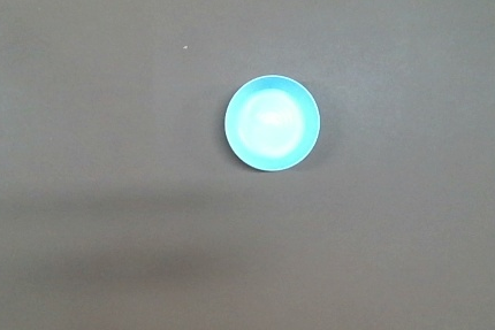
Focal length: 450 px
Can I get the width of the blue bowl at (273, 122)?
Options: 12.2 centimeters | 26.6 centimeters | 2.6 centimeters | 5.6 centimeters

12.2 centimeters

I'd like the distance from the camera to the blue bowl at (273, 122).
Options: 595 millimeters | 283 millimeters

595 millimeters

